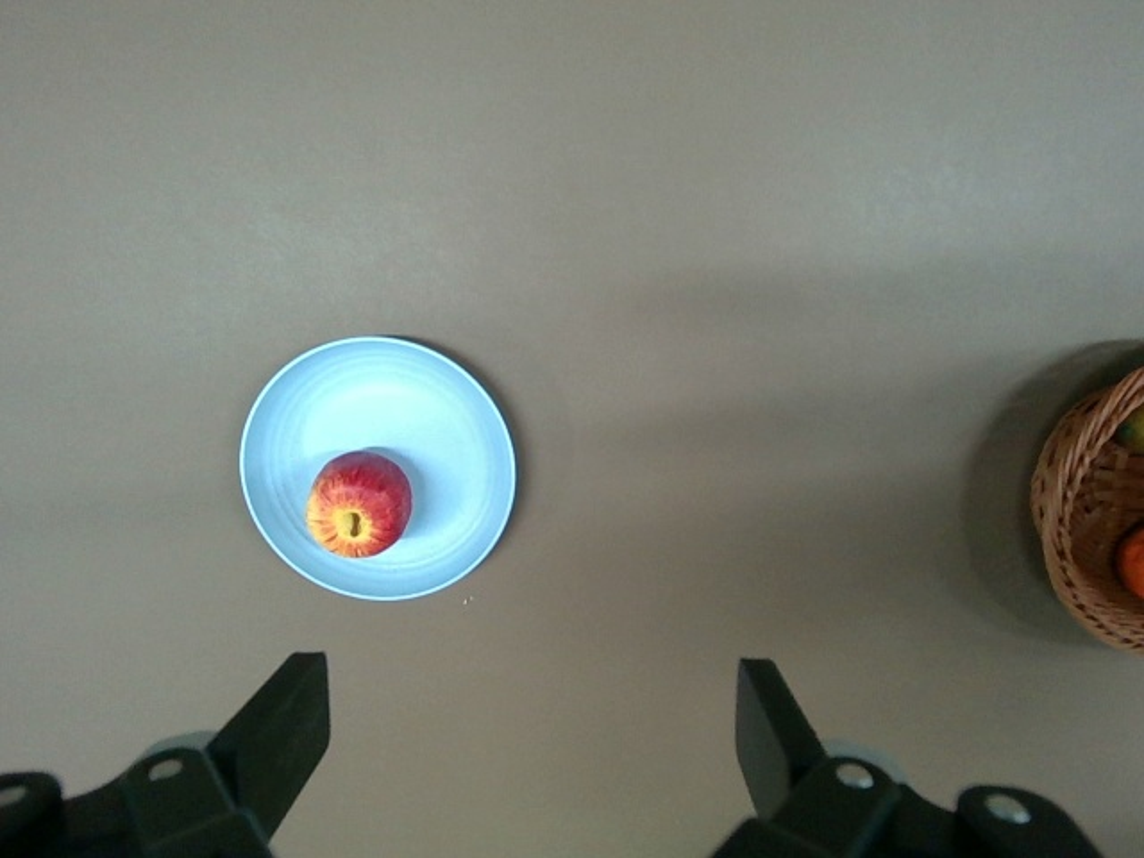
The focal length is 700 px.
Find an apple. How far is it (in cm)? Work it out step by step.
Pixel: (360, 504)
Edge pixels: (308, 504), (412, 504)
Apparent size = 412 − 308 = 104 px
Actual size ≈ 6.8 cm
Distance = focal length × actual size / apparent size = 700 × 6.8 / 104 = 45.8 cm
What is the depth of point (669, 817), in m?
0.604
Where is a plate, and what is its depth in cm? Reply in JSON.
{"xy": [456, 447], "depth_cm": 51.6}
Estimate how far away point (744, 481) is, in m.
0.540
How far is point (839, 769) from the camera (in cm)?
10.7
